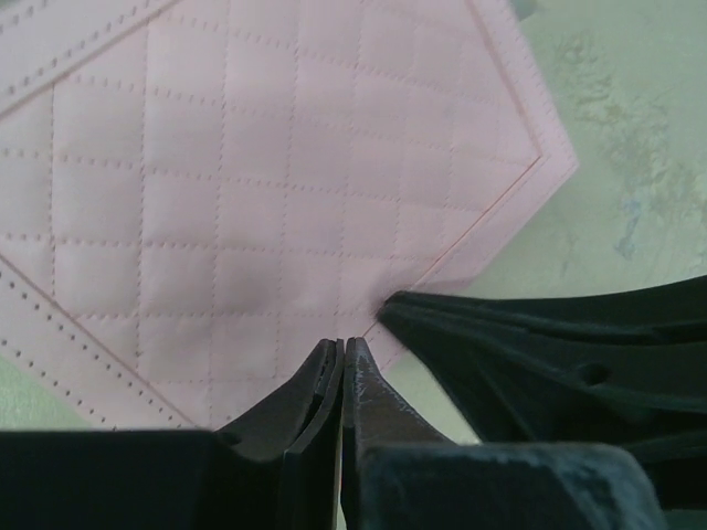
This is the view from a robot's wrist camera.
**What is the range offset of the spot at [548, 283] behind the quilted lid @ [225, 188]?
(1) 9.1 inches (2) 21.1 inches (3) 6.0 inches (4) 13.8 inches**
(1)

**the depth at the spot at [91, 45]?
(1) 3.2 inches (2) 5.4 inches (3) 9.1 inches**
(2)

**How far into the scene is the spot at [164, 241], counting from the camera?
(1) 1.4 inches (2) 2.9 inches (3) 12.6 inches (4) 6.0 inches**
(4)

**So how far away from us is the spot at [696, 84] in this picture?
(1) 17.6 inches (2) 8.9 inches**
(1)

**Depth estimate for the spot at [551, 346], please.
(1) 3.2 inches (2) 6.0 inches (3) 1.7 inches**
(2)

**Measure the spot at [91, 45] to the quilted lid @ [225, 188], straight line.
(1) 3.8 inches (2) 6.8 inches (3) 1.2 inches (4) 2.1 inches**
(4)

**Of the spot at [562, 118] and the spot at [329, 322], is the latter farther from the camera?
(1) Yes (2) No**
(2)

